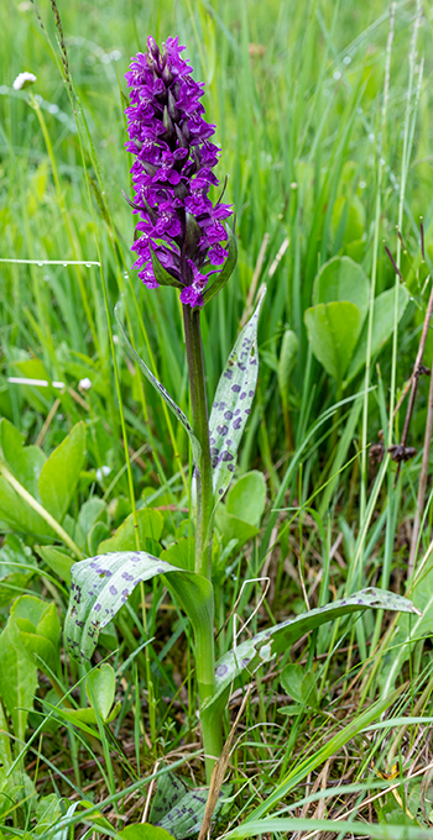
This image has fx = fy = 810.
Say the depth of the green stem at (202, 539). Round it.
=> Roughly 28 centimeters.
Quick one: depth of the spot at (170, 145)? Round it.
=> That's 25 centimeters.
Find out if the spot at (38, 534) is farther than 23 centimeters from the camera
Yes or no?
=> Yes
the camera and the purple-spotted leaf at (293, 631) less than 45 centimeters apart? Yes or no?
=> Yes
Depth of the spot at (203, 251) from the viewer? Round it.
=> Roughly 27 centimeters.
